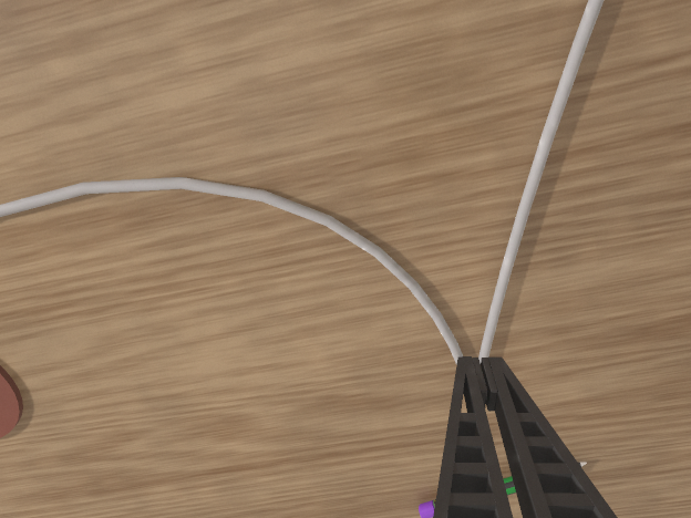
1. Operator check: pixel (200, 390) left or right of TCP?
Left.
2. How far sideways must you move the gripper to be aligned with pixel (167, 356)?
17 cm to the left.
3. Looking down the gripper's axis, how far ahead of the tips is pixel (167, 356)?
Approximately 12 cm.
4. Estimate the camera's range to pixel (200, 390).
Approximately 31 cm.
5. For pixel (200, 390), give the up-or-down offset from the gripper's boresight in the wrist image.
12 cm down.
